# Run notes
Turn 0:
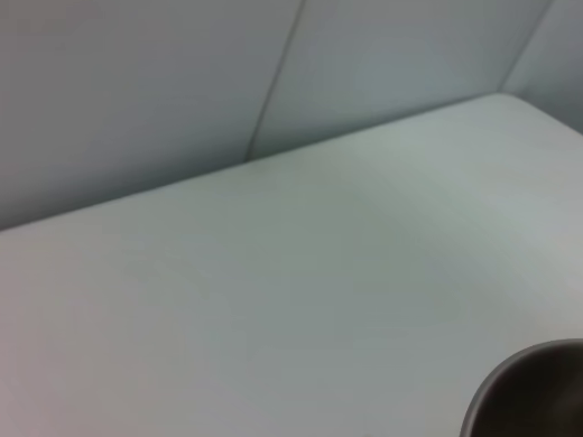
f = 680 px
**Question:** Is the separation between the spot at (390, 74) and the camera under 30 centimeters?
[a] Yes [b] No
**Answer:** b

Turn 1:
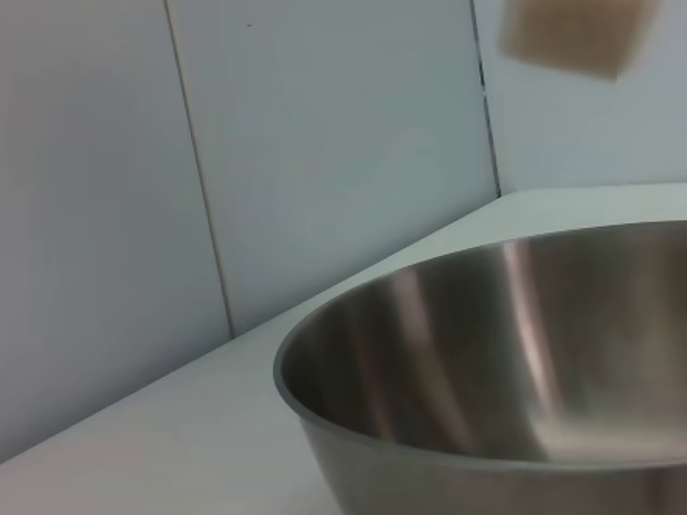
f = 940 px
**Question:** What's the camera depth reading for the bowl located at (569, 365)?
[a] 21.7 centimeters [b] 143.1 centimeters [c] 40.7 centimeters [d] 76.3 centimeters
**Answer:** c

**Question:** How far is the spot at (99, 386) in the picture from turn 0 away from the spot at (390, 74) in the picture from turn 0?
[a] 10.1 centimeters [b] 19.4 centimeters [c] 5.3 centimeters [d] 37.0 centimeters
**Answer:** d

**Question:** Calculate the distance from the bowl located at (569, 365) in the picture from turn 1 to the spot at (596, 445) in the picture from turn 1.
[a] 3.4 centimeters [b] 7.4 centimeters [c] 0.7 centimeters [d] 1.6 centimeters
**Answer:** a

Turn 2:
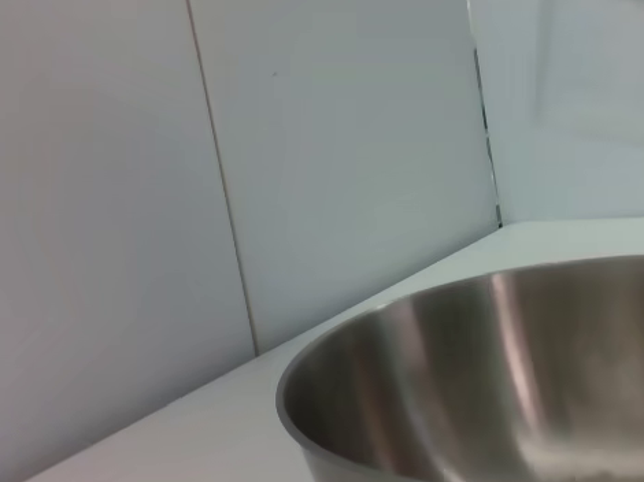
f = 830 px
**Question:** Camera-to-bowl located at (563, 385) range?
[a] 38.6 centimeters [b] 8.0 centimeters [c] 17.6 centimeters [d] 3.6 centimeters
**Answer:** a

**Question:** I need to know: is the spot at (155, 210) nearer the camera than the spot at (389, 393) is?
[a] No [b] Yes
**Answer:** a

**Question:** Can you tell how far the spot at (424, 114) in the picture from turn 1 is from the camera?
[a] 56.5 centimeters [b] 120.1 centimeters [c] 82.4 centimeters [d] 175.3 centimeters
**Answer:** c

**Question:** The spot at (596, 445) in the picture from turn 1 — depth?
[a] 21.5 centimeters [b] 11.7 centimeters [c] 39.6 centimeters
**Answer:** c

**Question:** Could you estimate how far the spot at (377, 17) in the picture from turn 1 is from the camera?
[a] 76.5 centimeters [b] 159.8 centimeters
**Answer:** a

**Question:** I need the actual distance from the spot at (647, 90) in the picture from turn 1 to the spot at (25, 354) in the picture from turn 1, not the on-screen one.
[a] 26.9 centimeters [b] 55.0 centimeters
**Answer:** b

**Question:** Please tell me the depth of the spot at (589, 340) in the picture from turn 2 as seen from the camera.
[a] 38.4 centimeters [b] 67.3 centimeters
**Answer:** a

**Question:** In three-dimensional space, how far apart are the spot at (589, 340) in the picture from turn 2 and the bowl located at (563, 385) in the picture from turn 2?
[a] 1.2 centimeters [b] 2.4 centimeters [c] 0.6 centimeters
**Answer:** b

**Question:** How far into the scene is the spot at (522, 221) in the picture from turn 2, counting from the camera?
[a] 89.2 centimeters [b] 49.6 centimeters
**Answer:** a

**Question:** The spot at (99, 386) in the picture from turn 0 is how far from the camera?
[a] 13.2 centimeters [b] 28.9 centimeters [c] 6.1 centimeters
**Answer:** b

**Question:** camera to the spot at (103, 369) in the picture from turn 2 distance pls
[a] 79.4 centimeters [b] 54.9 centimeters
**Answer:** b

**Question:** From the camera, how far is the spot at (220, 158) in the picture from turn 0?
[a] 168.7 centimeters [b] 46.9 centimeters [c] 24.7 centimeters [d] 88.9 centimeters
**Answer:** b

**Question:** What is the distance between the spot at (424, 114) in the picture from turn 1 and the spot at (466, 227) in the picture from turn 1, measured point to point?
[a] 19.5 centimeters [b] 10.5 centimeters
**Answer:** b

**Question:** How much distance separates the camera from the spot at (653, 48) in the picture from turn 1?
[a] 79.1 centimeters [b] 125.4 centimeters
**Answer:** a

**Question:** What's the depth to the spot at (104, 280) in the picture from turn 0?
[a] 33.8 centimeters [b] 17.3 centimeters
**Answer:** a

